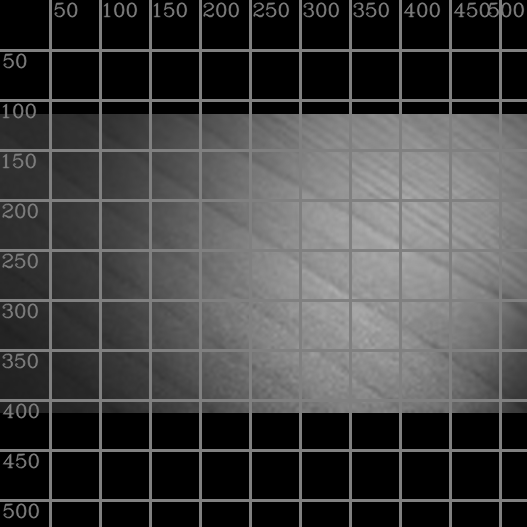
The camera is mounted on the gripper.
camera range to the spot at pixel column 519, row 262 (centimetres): 11
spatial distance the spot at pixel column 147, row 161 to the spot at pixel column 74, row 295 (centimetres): 3
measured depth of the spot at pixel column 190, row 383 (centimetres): 10
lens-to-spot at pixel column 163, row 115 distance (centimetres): 12
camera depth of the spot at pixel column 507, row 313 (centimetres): 11
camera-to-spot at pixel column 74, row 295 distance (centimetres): 10
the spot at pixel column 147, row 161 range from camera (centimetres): 11
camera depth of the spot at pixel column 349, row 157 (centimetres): 12
